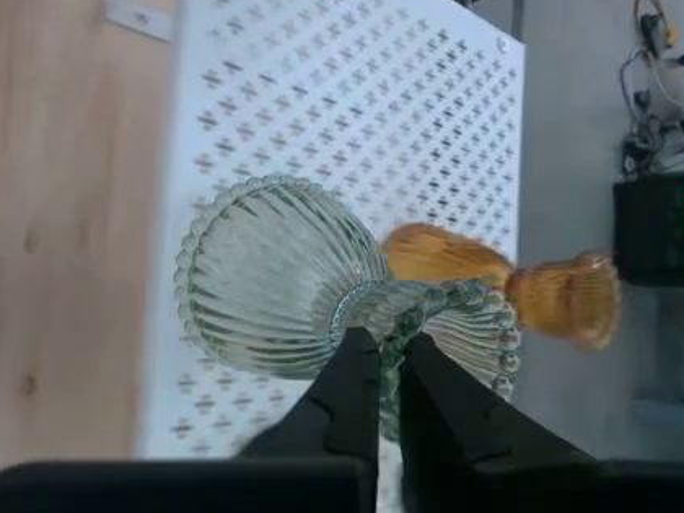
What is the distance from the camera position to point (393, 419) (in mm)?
92

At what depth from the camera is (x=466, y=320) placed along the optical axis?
133mm

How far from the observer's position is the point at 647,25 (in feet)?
9.61

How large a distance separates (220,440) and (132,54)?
0.24 metres

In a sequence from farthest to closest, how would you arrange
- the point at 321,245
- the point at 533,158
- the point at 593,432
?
the point at 593,432 → the point at 533,158 → the point at 321,245

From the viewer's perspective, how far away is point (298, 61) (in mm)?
225

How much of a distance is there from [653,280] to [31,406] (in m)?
2.81

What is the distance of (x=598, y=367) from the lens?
2423 millimetres

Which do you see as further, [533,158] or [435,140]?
[533,158]

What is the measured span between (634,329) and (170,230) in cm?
291.8

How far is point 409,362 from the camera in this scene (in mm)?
87

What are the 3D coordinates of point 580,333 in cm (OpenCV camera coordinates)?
(9.1, 2.9, 20.3)

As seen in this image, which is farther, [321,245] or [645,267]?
[645,267]

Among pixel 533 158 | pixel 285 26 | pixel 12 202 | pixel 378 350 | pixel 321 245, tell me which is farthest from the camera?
pixel 533 158

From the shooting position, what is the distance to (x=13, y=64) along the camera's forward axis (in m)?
0.28

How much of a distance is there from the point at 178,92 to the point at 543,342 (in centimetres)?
217.1

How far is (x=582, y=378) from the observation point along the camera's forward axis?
2.33m

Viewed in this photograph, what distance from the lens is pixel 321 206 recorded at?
0.14 meters

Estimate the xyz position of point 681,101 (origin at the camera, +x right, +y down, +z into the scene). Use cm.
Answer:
(193.2, -88.0, 304.6)

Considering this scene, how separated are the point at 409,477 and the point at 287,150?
0.16 metres

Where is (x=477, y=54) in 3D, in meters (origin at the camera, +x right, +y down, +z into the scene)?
(0.077, -0.114, 0.303)

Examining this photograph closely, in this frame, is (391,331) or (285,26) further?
(285,26)
